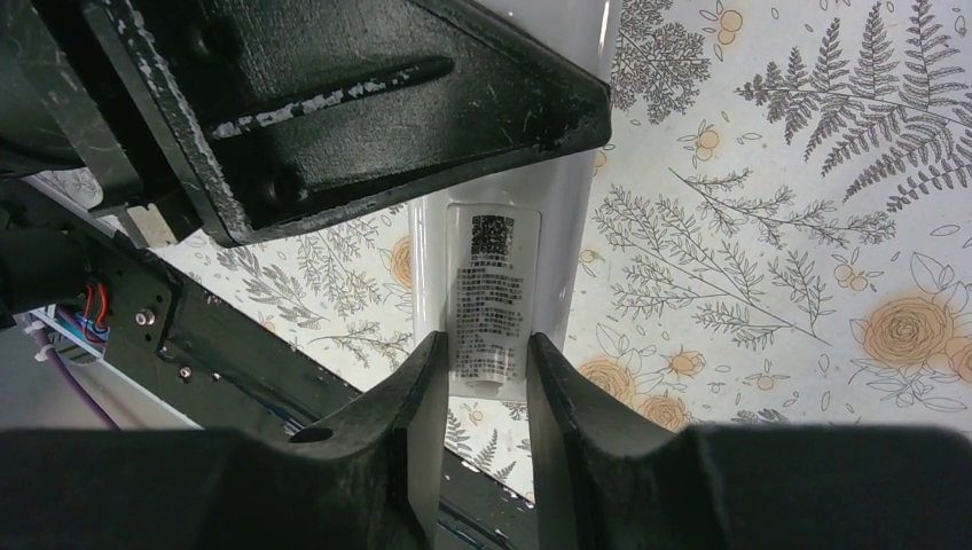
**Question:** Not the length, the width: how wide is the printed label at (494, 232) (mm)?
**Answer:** 23 mm.

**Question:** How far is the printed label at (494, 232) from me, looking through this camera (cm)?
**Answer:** 12.9 cm.

